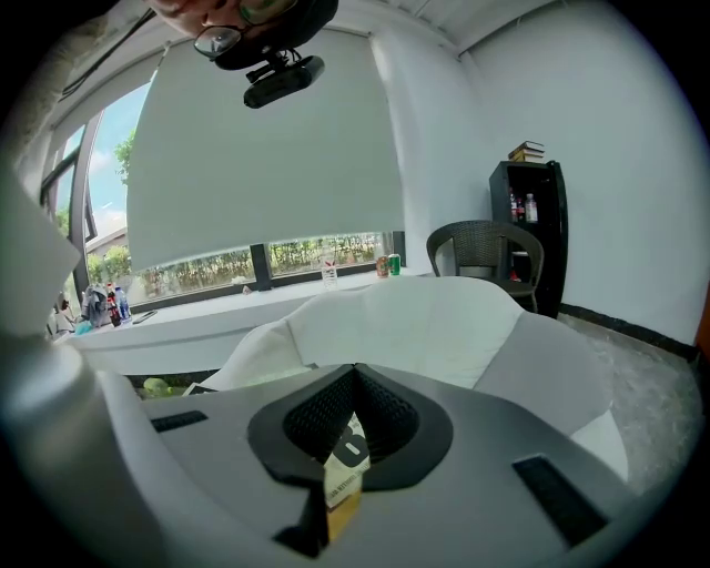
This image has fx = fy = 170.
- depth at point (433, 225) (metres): 0.87
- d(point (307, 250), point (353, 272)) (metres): 0.32
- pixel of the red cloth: No red cloth in this image
